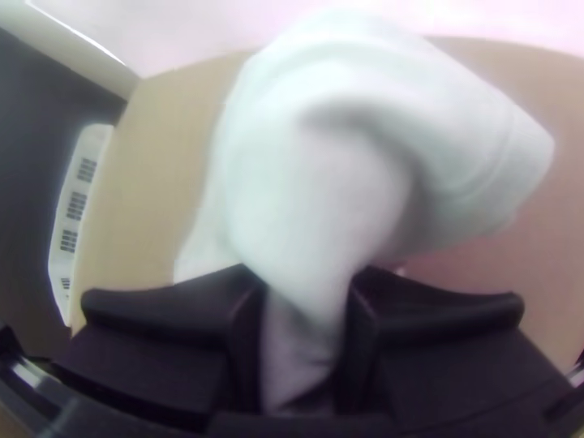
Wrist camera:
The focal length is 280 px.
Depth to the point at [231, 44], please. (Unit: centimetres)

52.8 centimetres from the camera.

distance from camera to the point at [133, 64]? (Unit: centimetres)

That's 76.4 centimetres.

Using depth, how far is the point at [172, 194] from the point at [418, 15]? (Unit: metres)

They're about 0.384 metres apart.

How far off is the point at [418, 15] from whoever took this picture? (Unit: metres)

It's roughly 0.226 metres from the lens.

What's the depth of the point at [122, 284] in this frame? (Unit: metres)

I'd estimate 0.385 metres.

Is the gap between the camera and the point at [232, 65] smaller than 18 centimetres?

no

